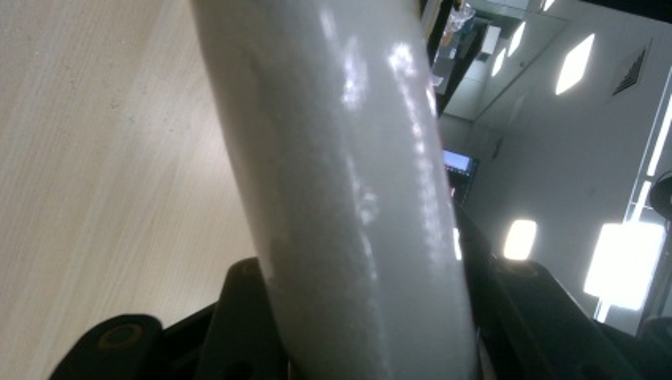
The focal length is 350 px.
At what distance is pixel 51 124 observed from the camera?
0.539 ft

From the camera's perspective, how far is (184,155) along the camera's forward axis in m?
0.280

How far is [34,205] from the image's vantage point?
16.8 cm

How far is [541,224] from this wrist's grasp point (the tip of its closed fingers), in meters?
3.941

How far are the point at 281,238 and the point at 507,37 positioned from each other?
4.573 metres

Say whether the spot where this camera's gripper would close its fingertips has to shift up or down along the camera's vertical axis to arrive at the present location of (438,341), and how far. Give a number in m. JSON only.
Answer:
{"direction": "down", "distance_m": 0.020}

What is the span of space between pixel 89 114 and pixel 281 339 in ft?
0.604

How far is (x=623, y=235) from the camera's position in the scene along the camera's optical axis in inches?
103.67

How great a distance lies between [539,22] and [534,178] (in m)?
1.729

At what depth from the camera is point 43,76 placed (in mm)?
155

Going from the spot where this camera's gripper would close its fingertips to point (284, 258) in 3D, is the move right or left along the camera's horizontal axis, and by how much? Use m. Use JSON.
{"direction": "left", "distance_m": 0.018}

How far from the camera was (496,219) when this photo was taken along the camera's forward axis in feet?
13.167

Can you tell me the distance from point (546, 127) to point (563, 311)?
429.2cm

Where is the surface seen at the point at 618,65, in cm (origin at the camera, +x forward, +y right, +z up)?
(309.6, 256.7, 112.6)

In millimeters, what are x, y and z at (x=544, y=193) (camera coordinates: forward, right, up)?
(3491, 2129, -42)

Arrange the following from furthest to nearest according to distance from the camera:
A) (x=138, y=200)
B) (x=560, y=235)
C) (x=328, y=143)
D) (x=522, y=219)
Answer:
(x=522, y=219) > (x=560, y=235) > (x=138, y=200) > (x=328, y=143)

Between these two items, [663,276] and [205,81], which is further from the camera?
[663,276]

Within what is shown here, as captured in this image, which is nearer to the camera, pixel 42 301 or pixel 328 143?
pixel 328 143

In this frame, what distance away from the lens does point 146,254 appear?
0.270 meters

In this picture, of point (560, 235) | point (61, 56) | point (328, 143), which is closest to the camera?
point (328, 143)

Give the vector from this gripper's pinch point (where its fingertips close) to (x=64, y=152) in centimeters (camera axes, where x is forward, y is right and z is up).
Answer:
(6.3, -14.8, 2.6)

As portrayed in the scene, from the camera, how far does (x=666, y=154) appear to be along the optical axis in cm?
264.2

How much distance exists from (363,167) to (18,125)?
17.5cm

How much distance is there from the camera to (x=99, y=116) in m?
0.189

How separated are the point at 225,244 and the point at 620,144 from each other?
3567 millimetres

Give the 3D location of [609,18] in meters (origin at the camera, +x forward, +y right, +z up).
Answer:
(3.284, 2.629, 1.649)

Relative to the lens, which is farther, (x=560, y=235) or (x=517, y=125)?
(x=517, y=125)
